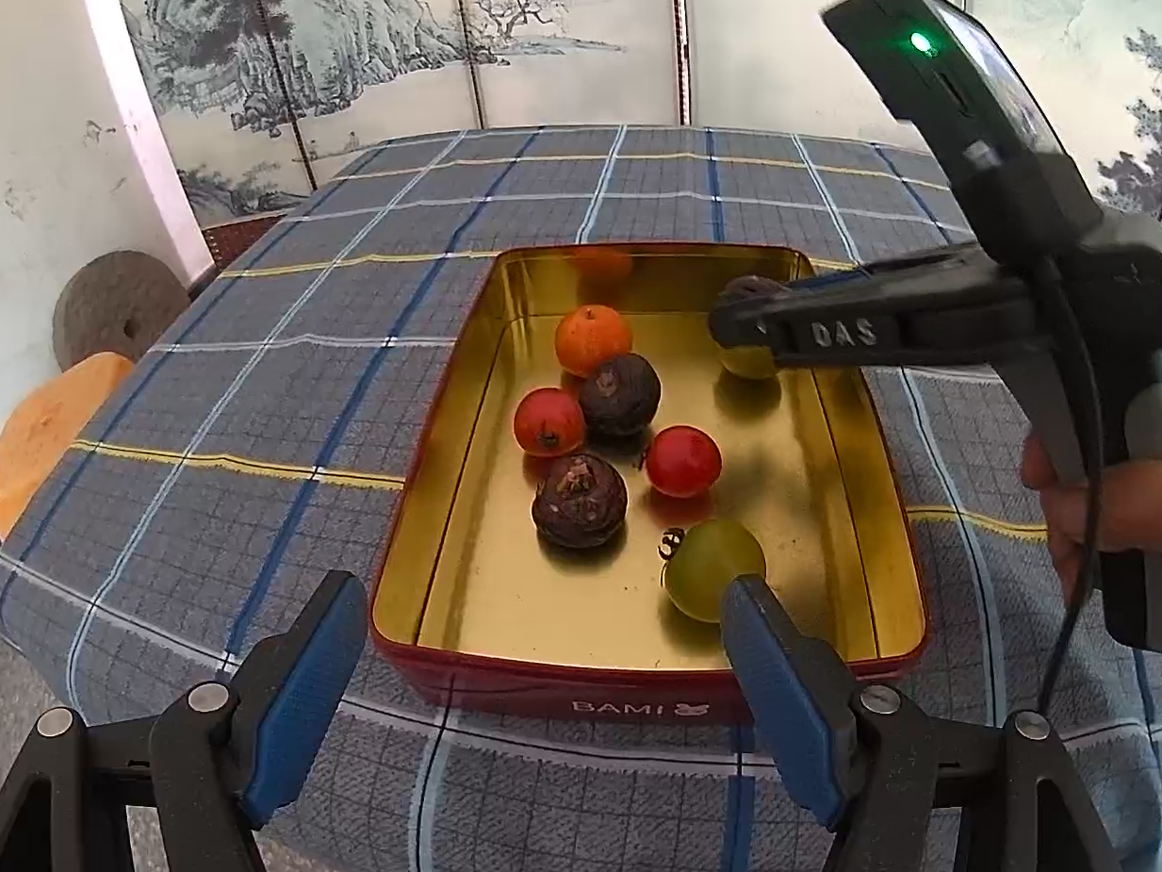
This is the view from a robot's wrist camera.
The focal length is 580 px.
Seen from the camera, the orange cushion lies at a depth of 65.5 cm.
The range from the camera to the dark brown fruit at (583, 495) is 22.3 cm.
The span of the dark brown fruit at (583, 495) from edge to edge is 3.6 cm.
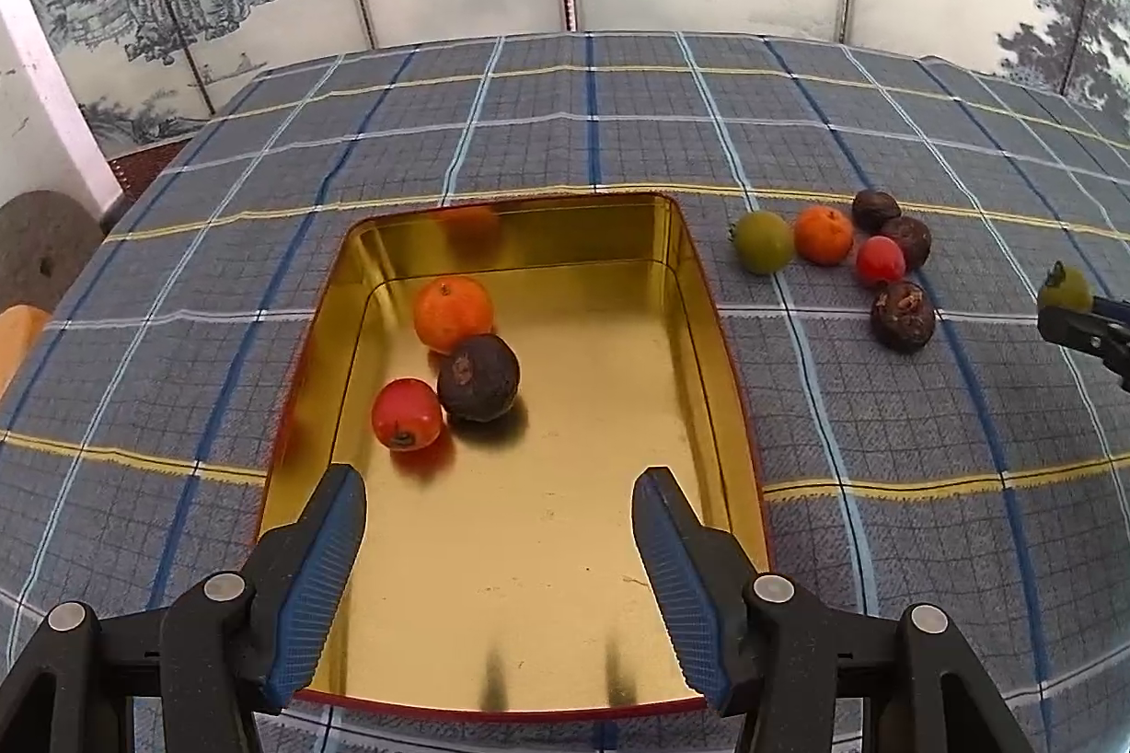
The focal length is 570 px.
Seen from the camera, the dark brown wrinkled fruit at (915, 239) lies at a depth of 26.7 cm.
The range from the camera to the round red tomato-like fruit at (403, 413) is 23.5 cm.
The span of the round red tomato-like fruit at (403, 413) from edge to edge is 3.1 cm.
